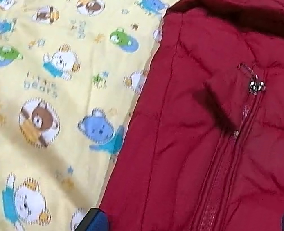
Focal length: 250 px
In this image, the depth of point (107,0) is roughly 12 inches.
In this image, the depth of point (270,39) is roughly 10 inches.
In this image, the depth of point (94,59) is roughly 10 inches.
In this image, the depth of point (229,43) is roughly 10 inches.
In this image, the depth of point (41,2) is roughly 10 inches.
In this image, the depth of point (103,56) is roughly 10 inches.
